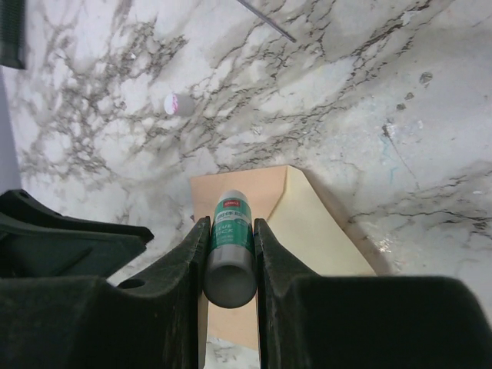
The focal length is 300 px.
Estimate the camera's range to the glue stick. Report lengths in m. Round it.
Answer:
0.11 m.
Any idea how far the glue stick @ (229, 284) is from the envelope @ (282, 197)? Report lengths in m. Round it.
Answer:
0.14 m.
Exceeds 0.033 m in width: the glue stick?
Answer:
No.
